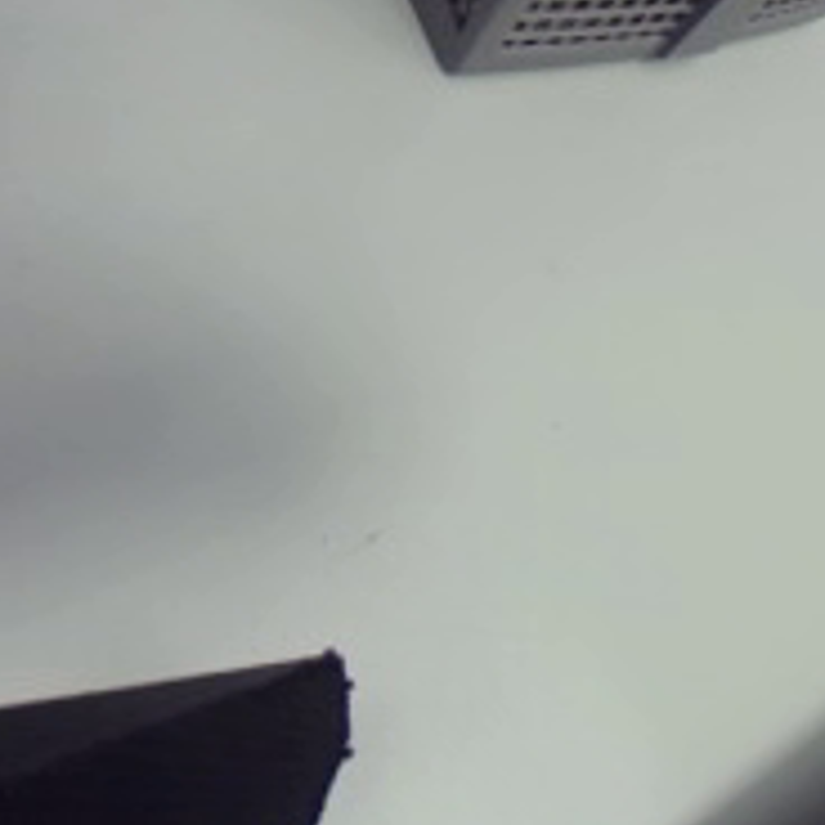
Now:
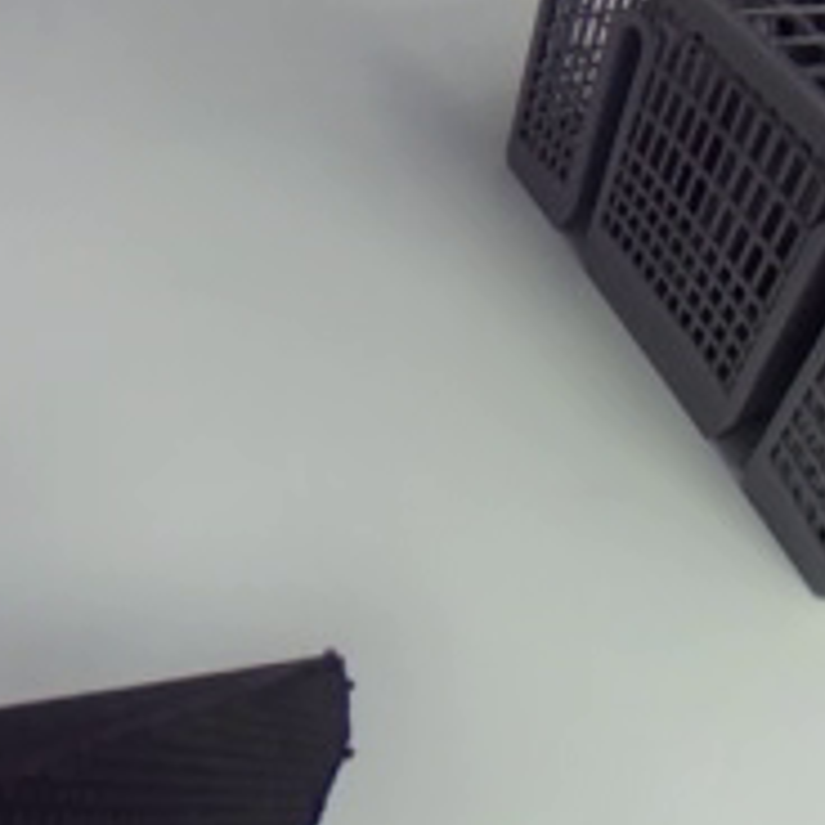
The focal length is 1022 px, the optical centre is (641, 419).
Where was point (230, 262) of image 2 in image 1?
out of view
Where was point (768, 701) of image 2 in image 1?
[326, 150]
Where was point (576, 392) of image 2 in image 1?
out of view
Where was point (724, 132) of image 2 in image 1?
out of view
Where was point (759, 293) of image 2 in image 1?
out of view
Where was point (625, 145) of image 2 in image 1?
out of view
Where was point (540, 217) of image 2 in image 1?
out of view
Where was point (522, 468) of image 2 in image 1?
out of view
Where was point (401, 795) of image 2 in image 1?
out of view
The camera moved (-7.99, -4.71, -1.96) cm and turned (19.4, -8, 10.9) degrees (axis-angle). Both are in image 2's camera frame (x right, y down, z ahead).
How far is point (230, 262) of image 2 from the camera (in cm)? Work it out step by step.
Match in image 1: out of view, so can't triangulate
Estimated depth: about 31.3 cm
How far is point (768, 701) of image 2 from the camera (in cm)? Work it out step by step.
Match in image 1: (326, 150)
Lens distortion: too large to triangulate
Estimated depth: about 26.7 cm
